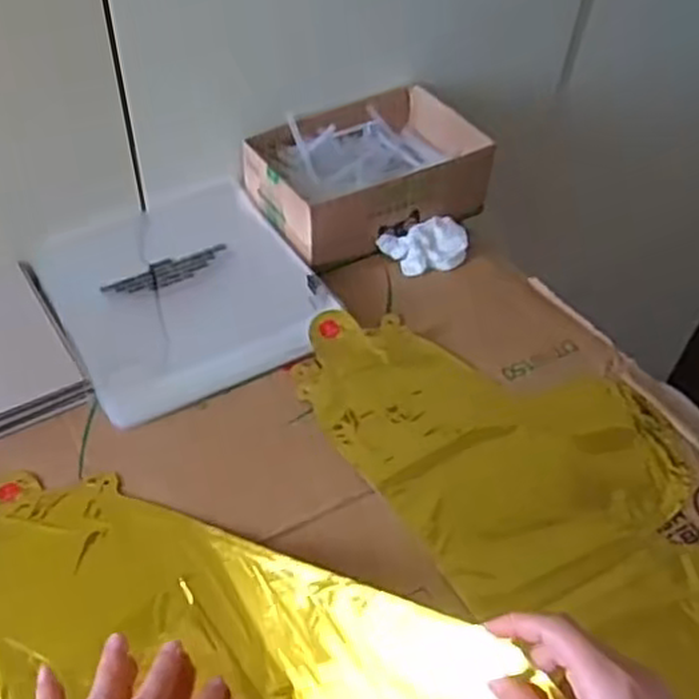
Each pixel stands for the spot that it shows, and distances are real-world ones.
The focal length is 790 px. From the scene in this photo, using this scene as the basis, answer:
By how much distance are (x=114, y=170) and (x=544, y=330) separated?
391 mm

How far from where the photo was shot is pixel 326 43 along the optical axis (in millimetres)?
725

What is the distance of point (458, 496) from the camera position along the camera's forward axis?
54.2cm

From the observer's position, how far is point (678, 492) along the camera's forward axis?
0.562m

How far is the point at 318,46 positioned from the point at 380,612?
0.500 meters

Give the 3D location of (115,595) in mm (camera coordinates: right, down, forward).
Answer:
(-148, 156, 472)

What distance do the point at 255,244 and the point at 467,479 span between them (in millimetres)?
321

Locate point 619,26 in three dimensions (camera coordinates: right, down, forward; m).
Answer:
(0.362, -0.441, 1.226)

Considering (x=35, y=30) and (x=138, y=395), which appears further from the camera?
(x=138, y=395)

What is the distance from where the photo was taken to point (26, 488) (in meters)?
0.524

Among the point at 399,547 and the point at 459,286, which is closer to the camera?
the point at 399,547

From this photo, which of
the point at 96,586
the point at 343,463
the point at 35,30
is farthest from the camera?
the point at 35,30

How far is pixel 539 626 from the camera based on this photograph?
37.7 cm

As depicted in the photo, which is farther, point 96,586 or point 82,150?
point 82,150

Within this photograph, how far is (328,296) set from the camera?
65.1 centimetres

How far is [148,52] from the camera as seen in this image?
67.9 cm

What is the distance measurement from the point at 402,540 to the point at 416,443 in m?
0.078

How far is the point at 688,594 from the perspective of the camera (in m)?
0.510

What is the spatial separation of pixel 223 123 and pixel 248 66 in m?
0.052

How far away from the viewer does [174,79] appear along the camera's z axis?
69.5cm

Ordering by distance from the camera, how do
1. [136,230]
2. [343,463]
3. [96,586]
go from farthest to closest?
[136,230] → [343,463] → [96,586]

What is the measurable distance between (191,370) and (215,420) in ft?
0.572

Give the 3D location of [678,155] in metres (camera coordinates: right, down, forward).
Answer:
(0.469, -0.276, 1.289)
